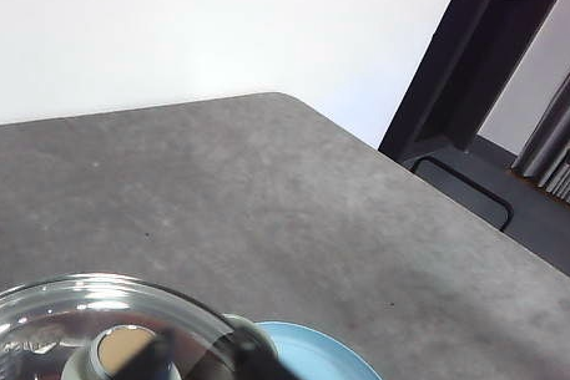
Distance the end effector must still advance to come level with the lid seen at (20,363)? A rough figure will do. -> 23 cm.
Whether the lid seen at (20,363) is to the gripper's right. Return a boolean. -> False
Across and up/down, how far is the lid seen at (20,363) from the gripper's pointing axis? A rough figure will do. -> Left 13 cm; down 16 cm.
